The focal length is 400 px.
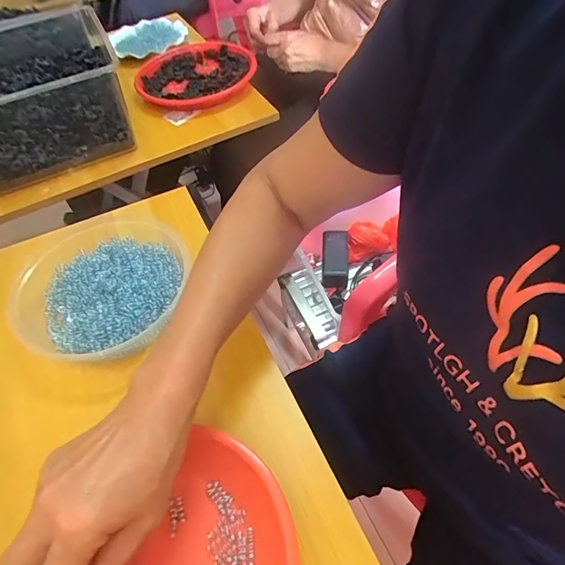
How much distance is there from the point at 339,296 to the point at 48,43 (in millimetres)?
769

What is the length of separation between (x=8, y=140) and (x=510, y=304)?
79.2cm

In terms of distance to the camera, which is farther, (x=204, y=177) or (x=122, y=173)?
(x=204, y=177)

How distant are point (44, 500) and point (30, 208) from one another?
0.555 m

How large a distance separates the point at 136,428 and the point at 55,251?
300 mm

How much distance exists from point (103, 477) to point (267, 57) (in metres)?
0.806

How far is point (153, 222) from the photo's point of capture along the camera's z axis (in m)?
0.472

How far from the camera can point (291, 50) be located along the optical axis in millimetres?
771

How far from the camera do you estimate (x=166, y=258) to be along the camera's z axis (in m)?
0.460

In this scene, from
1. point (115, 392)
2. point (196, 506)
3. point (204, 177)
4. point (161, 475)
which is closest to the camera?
point (161, 475)

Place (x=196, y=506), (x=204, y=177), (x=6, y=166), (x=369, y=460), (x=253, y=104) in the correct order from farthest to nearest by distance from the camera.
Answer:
1. (x=204, y=177)
2. (x=253, y=104)
3. (x=6, y=166)
4. (x=369, y=460)
5. (x=196, y=506)

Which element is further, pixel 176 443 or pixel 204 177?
pixel 204 177

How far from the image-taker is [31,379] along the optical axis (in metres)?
0.397

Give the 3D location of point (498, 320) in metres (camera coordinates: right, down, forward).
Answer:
(0.123, 0.022, 0.229)

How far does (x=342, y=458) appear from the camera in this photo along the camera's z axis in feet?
1.569

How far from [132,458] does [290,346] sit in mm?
803

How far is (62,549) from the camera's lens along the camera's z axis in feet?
0.721

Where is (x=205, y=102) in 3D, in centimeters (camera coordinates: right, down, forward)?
(-13.9, -32.5, 72.4)

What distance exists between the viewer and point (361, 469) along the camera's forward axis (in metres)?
0.474

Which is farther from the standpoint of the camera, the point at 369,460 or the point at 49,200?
the point at 49,200

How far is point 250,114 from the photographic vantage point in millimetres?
794

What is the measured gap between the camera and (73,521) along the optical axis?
0.224m

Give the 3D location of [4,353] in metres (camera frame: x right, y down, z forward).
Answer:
(-0.295, 0.076, 0.426)
